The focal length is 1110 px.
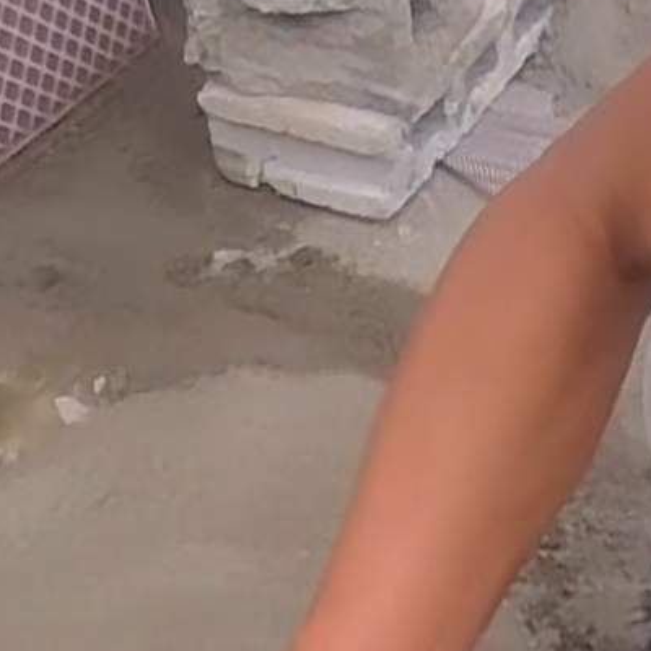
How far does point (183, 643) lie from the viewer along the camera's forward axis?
1.935 feet

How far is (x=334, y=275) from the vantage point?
90.4 centimetres

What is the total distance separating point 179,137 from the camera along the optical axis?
3.478ft

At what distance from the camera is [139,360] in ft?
2.75

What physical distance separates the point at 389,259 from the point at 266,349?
0.467 ft

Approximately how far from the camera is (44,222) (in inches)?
37.93

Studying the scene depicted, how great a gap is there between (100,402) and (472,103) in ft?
1.50

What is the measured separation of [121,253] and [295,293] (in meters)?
0.16

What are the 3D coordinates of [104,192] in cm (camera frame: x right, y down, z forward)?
(-20.2, -12.2, 100.1)

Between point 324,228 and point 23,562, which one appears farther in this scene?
point 324,228

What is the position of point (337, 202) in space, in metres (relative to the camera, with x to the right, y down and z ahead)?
(0.010, -0.107, 0.954)

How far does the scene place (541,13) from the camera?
3.655 ft

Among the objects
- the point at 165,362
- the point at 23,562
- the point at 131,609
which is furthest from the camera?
the point at 165,362

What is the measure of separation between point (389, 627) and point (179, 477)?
1.146 feet

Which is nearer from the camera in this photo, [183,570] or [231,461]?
[183,570]

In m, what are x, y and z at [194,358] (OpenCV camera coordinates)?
(-0.099, 0.025, 0.839)

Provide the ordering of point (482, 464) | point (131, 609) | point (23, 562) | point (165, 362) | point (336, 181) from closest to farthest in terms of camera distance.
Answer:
point (482, 464) → point (131, 609) → point (23, 562) → point (165, 362) → point (336, 181)

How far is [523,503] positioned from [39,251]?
24.99 inches

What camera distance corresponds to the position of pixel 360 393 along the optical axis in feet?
2.66

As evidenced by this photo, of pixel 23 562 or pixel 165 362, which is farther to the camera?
pixel 165 362

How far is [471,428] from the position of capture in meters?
0.39

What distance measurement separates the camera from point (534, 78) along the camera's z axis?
109.8 cm

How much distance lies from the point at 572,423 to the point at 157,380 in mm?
473
